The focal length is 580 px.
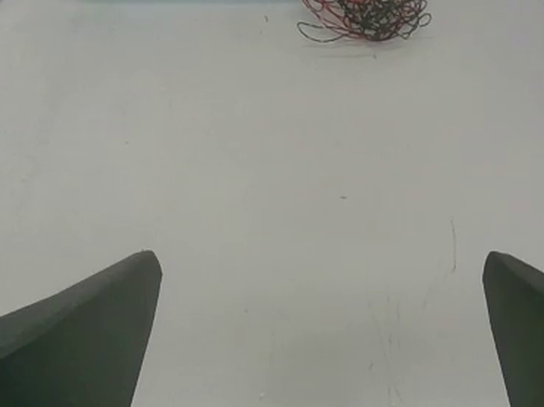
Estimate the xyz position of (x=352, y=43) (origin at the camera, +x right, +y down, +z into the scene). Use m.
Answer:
(0.085, -0.167, 0.590)

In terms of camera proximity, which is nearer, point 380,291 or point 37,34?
point 380,291

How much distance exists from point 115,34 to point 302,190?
301 mm

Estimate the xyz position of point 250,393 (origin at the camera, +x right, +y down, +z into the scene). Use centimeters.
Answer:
(-1.4, 13.8, 42.4)

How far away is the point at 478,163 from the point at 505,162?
0.023 meters

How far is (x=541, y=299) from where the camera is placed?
0.106 metres

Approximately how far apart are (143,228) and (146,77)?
0.182m

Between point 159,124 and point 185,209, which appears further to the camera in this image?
point 159,124

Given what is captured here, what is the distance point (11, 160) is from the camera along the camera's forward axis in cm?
57.4

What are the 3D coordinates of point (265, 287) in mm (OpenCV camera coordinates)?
(-3, 66, 464)

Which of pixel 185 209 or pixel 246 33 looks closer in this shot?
pixel 185 209

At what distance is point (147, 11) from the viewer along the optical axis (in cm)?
66.2

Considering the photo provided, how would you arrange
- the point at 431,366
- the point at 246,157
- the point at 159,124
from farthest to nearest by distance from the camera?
the point at 159,124
the point at 246,157
the point at 431,366

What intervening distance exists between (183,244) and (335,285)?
135 mm

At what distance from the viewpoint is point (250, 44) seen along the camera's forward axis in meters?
0.611

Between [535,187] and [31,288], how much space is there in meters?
0.433

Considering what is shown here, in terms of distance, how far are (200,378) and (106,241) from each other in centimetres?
15.0

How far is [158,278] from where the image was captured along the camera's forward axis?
0.510ft

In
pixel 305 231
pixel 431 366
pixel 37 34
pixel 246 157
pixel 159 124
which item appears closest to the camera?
pixel 431 366

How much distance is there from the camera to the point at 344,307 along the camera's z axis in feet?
1.461

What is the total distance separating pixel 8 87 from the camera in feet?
2.060

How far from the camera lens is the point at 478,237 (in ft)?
1.505

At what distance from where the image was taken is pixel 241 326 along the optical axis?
0.450 m
